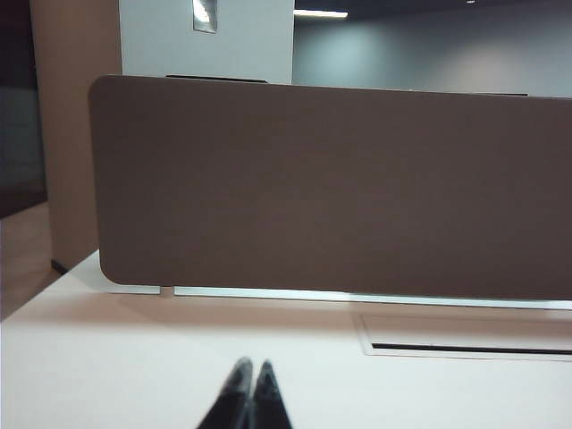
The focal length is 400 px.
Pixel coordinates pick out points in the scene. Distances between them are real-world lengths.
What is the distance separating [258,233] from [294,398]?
263mm

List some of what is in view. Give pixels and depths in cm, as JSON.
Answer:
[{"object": "brown divider panel", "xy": [340, 188], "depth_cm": 61.8}]

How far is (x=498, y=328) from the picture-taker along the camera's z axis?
24.85 inches

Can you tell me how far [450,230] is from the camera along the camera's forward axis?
0.643 meters

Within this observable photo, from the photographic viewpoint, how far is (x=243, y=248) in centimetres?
64.9

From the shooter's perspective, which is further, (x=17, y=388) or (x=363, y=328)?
(x=363, y=328)

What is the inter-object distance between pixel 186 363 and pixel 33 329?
235 mm

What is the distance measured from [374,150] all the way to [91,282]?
1.748ft

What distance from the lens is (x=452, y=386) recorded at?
0.488 m

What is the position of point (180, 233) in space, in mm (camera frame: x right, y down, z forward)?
(-179, 28, 639)

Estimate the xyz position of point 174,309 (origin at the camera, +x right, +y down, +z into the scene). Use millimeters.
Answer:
(-187, 148, 638)

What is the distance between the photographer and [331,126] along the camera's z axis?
1.928 ft

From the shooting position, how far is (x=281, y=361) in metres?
0.517

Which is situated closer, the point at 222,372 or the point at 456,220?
the point at 222,372

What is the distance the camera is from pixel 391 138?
0.595 m

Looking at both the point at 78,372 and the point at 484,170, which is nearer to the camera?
the point at 78,372

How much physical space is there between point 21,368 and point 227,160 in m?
0.366

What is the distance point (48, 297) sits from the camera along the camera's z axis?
65.9cm
